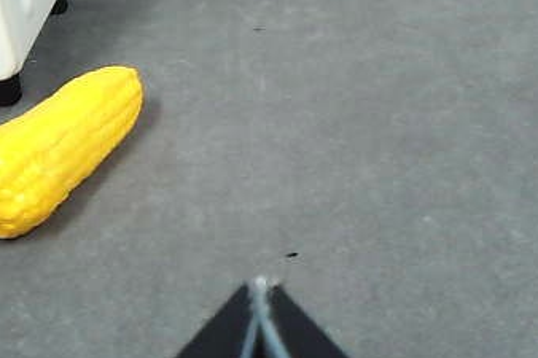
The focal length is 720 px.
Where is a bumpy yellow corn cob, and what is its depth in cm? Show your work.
Location: (48, 153)
Edges: (23, 113), (78, 185)
Span in the image = sqrt((78 - 23)^2 + (185 - 113)^2) = 91 px
Actual span: about 4.3 cm
Distance from the camera = focal length * actual span / span in the image = 720 * 4.3 / 91 = 34.0 cm
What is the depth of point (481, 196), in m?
0.344
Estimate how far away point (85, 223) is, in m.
0.337
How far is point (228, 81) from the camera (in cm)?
45.2
